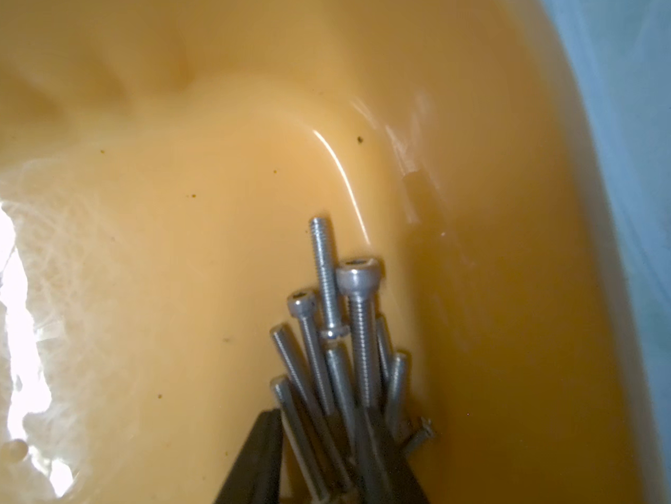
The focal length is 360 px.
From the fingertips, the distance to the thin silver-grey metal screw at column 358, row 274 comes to 4.0 cm.
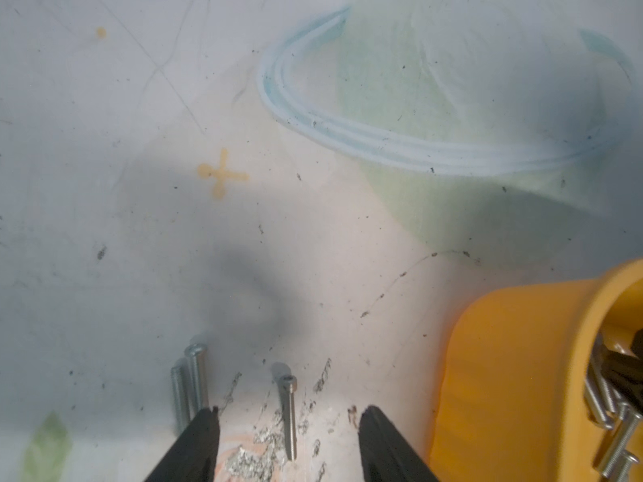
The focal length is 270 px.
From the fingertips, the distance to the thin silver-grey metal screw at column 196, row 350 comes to 5.2 cm.
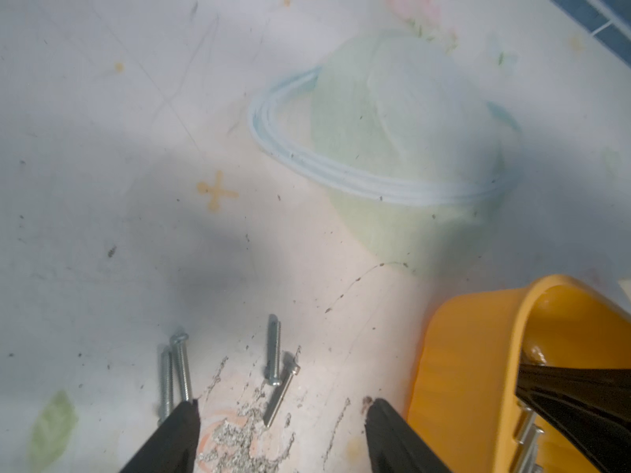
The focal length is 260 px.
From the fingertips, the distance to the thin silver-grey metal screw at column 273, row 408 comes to 6.4 cm.
